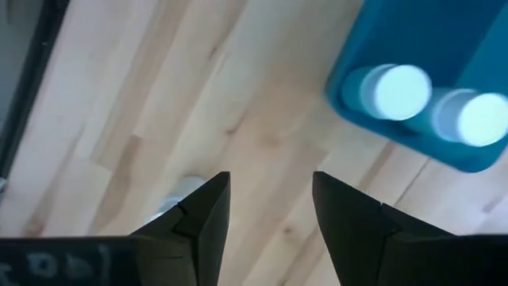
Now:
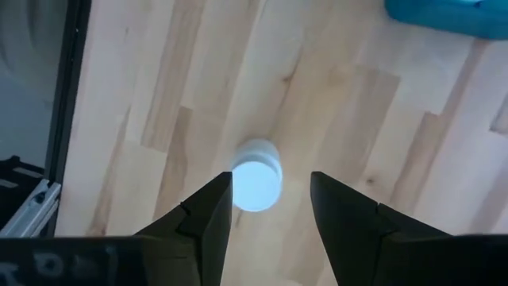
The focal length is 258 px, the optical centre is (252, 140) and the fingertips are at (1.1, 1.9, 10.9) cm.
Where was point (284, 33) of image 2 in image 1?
[234, 92]
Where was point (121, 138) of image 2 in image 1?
[70, 152]
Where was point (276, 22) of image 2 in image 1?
[229, 81]
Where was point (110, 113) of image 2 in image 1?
[65, 126]
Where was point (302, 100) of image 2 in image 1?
[241, 152]
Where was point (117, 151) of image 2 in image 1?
[65, 162]
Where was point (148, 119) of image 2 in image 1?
[100, 139]
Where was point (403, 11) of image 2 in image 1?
[336, 105]
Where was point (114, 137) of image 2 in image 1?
[65, 149]
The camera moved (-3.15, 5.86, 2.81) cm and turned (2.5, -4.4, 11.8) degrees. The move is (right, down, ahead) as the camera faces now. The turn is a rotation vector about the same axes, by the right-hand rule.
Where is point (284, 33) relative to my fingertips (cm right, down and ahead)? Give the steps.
In image 1: (234, 92)
Lens distortion: small
Corrected for the turn = (234, 92) rotated by (-2.5, 4.4, -11.8) degrees = (246, 106)
Shift in y = 106 - 33 = 73 px
Pixels from centre = 106 - 140 = -34 px
Depth = (focal length * move down - pixels from centre * move ahead) / shift = (258 * 5.86 - (-34) * 2.81) / 73 = (1511.88 - (-95.54)) / 73 = 1607.42 / 73 = 22.0 cm
Right of the camera = (x - centre x) * depth / focal length = (284 - 252) * 22.0 / 258 = 2.7 cm
Down from the camera = (y - centre y) * depth / focal length = (33 - 140) * 22.0 / 258 = -9.1 cm
Offset = (right, down, depth) - fingertips = (2.7, -9.1, 22.0) - (1.1, 1.9, 10.9) = (1.6, -11.0, 11.1) cm
Would closing now pinch that exact spot? no
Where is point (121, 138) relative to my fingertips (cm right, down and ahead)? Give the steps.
In image 1: (70, 152)
Lens distortion: small
Corrected for the turn = (70, 152) rotated by (-2.5, 4.4, -11.8) degrees = (104, 196)
Shift in y = 196 - 138 = 58 px
Pixels from centre = 196 - 140 = 56 px
Depth = (focal length * move down - pixels from centre * move ahead) / shift = (258 * 5.86 - 56 * 2.81) / 58 = (1511.88 - 157.36) / 58 = 1354.52 / 58 = 23.4 cm
Right of the camera ≈ -12.1 cm
Down from the camera ≈ -0.2 cm
Offset = (right, down, depth) - fingertips = (-12.1, -0.2, 23.4) - (1.1, 1.9, 10.9) = (-13.2, -2.1, 12.5) cm
Would closing now pinch that exact spot? no
